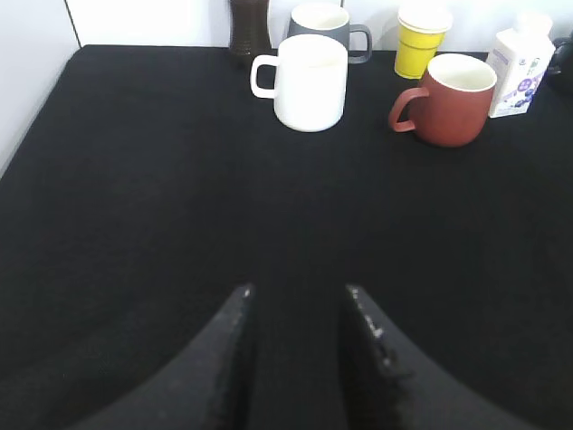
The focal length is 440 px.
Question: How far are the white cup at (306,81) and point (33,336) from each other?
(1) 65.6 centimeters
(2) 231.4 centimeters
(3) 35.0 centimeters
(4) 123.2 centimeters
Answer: (3) 35.0 centimeters

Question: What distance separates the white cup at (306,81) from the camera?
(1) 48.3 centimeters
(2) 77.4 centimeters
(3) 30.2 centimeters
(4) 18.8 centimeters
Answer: (1) 48.3 centimeters

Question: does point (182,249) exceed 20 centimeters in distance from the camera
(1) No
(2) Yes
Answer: (2) Yes

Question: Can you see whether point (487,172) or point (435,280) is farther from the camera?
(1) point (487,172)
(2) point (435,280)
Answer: (1) point (487,172)

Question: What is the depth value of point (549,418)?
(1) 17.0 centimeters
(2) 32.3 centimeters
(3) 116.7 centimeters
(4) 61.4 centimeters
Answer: (2) 32.3 centimeters

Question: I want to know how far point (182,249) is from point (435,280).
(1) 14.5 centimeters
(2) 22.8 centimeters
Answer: (2) 22.8 centimeters

